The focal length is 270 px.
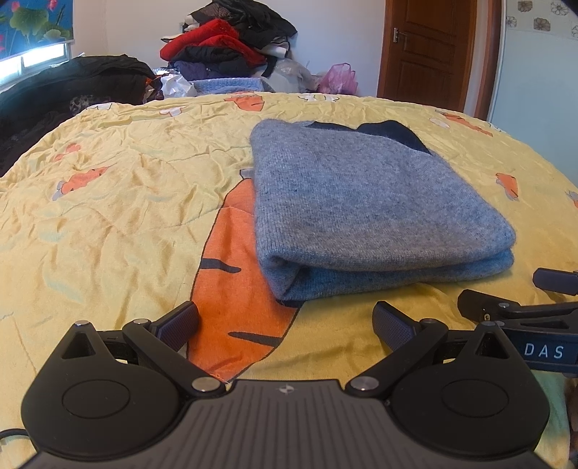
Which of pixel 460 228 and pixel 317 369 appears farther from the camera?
pixel 460 228

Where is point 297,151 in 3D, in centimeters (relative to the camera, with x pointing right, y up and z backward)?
(0.9, 6.8, -20.1)

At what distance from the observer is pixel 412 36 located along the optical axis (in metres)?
1.63

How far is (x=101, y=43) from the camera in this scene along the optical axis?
5.463ft

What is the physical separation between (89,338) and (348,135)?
26.8 cm

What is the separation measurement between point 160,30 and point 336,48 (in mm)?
1619

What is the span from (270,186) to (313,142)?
7.7 centimetres

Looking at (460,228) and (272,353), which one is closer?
(272,353)

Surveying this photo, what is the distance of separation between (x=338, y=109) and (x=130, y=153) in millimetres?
405

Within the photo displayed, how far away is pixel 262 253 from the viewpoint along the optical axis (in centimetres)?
13.4

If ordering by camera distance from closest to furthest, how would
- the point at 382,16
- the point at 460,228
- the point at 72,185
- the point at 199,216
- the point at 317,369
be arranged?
the point at 317,369, the point at 460,228, the point at 199,216, the point at 72,185, the point at 382,16

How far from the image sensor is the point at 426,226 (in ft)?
0.57

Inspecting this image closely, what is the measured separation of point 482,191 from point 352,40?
88.46 inches

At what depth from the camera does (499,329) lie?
0.07m

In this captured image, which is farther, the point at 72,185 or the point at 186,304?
the point at 72,185

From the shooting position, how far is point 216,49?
4.252ft

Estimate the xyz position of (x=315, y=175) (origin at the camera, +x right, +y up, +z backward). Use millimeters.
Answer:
(21, 45, -185)

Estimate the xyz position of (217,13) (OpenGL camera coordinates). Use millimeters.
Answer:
(-459, 1526, -1300)

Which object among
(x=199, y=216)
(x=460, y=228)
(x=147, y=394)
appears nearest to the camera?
(x=147, y=394)

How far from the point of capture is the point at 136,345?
0.243 feet

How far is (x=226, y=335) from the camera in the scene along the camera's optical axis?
138 mm

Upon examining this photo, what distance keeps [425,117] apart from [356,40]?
6.173 feet

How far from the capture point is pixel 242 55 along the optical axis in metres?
1.43
